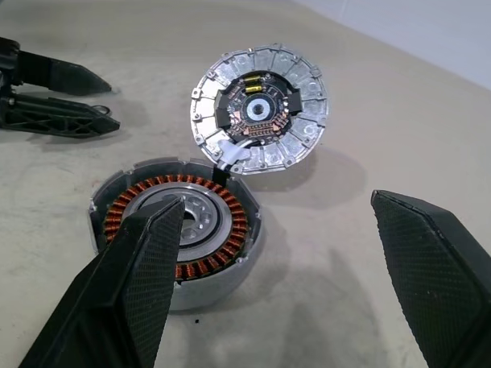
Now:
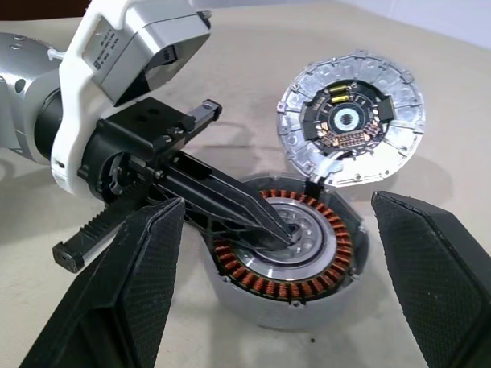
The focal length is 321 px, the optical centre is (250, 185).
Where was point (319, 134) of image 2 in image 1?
[231, 123]
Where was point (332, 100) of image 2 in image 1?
[246, 89]
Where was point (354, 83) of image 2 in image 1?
[268, 74]
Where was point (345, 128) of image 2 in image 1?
[256, 118]
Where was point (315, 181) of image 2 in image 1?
[222, 168]
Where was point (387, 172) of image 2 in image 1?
[289, 162]
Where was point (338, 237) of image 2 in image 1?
[234, 223]
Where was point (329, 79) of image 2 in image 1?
[245, 69]
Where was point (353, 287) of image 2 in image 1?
[234, 269]
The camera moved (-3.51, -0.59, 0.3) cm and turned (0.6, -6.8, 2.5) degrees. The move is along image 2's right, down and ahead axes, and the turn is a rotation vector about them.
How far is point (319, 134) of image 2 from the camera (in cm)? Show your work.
In image 1: (231, 123)
Lens distortion: small
Corrected for the turn = (231, 123) rotated by (-0.6, 6.8, -2.5) degrees = (267, 127)
Disparity in x = 267 - 319 = -52 px
Pixels from centre = 267 - 250 = 17 px
Depth = (focal length * move right - pixels from centre * move ahead) / disparity = (321 * (-3.51) - 17 * 0.3) / (-52) = (-1126.71 - 5.1) / (-52) = -1131.81 / (-52) = 21.8 cm
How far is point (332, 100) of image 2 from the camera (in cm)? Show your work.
In image 1: (246, 89)
Lens distortion: small
Corrected for the turn = (246, 89) rotated by (-0.6, 6.8, -2.5) degrees = (280, 92)
Disparity in x = 280 - 332 = -52 px
Pixels from centre = 280 - 250 = 30 px
Depth = (focal length * move right - pixels from centre * move ahead) / disparity = (321 * (-3.51) - 30 * 0.3) / (-52) = (-1126.71 - 9) / (-52) = -1135.71 / (-52) = 21.8 cm
